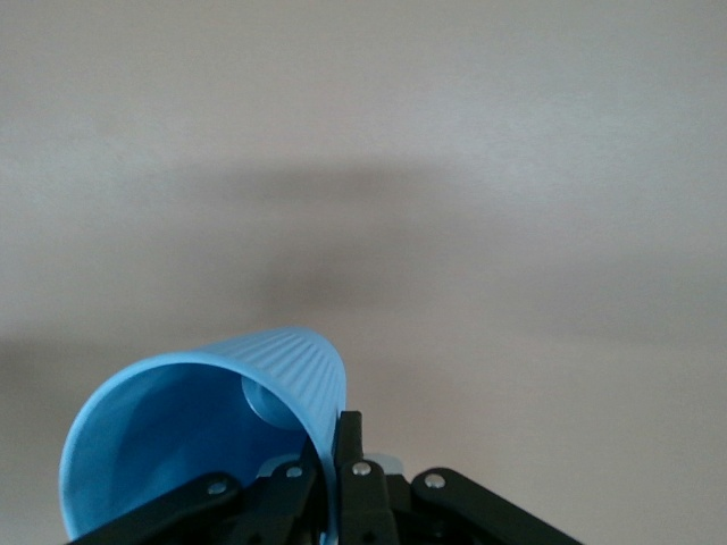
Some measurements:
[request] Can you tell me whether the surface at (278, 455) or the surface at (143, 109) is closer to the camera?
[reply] The surface at (278, 455)
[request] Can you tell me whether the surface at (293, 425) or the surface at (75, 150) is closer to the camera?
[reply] The surface at (293, 425)
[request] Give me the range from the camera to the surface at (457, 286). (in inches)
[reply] Roughly 15.6 in
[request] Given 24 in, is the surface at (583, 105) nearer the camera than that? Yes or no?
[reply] Yes
